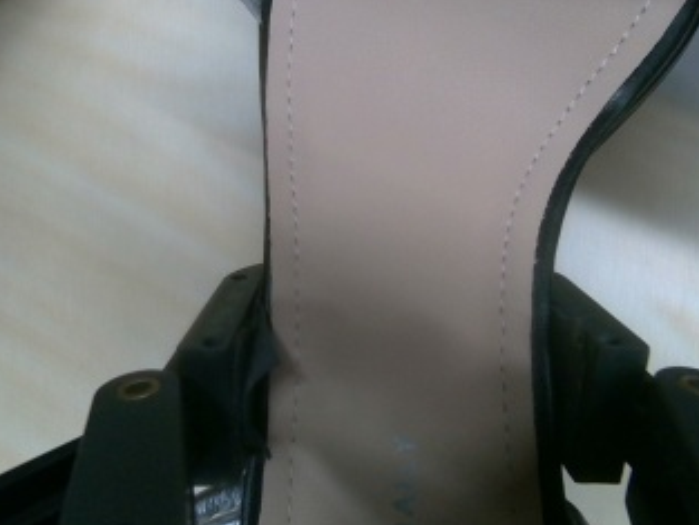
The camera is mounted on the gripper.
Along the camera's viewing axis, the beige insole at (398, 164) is 3.2 in out.
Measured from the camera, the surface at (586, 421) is 2.9 in away.
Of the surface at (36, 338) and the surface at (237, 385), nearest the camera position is the surface at (237, 385).
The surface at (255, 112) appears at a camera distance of 6.6 in.
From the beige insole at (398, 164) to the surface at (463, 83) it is 0.7 in.
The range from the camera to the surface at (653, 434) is 2.6 in.
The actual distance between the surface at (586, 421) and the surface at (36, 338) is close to 7.1 in.
